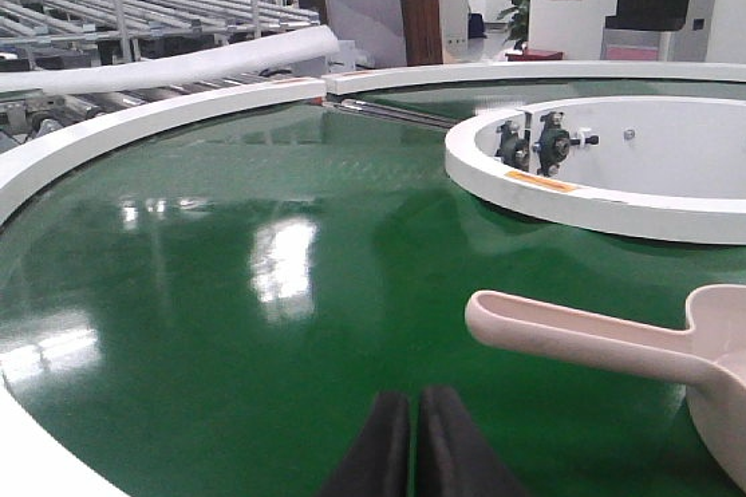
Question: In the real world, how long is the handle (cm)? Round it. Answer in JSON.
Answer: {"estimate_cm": 12}

